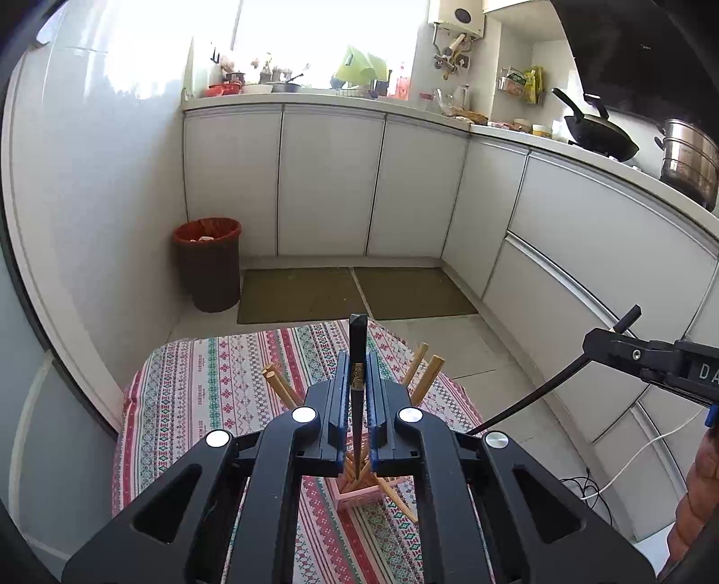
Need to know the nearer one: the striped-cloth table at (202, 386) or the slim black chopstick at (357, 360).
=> The slim black chopstick.
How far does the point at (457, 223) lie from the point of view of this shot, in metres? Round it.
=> 1.23 m.
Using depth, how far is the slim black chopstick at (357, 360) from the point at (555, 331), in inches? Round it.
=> 34 in.
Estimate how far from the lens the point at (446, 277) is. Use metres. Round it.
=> 1.38 m.
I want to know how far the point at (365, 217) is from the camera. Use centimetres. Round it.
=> 118 cm.
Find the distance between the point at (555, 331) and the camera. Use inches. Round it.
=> 28 in.
